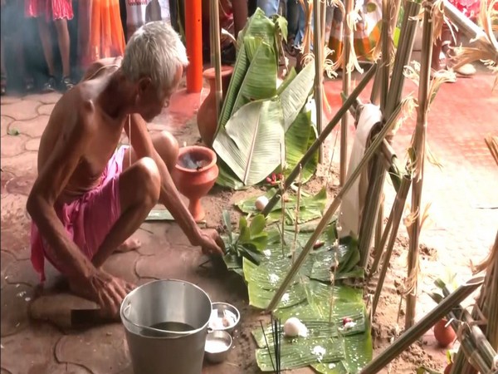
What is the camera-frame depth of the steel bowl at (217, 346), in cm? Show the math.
Edges: (218, 330), (218, 363)
Real span parallel to the image plane ≈ 9.2 cm
Apparent span = 363 − 330 = 33 px
Focal length ≈ 570 px
Distance from the camera = focal length × real span ÷ apparent span = 570 × 9.2 ÷ 33 = 158.9 cm
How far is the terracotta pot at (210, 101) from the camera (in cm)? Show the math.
Edges: (228, 65), (205, 145)
Real span parallel to the image plane ≈ 34.7 cm
Apparent span = √((228 − 205)² + (145 − 65)²) = 83 px
Distance from the camera = focal length × real span ÷ apparent span = 570 × 34.7 ÷ 83 = 238.3 cm
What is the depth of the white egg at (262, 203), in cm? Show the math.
Edges: (266, 196), (256, 209)
Real span parallel to the image plane ≈ 6.0 cm
Apparent span = √((266 − 256)² + (209 − 196)²) = 16 px
Distance from the camera = focal length × real span ÷ apparent span = 570 × 6.0 ÷ 16 = 213.8 cm
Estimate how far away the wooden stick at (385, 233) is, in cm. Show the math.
Edges: (396, 200), (370, 277)
Real span parallel to the image plane ≈ 24.0 cm
Apparent span = √((396 − 370)² + (277 − 200)²) = 81 px
Distance from the camera = focal length × real span ÷ apparent span = 570 × 24.0 ÷ 81 = 168.9 cm
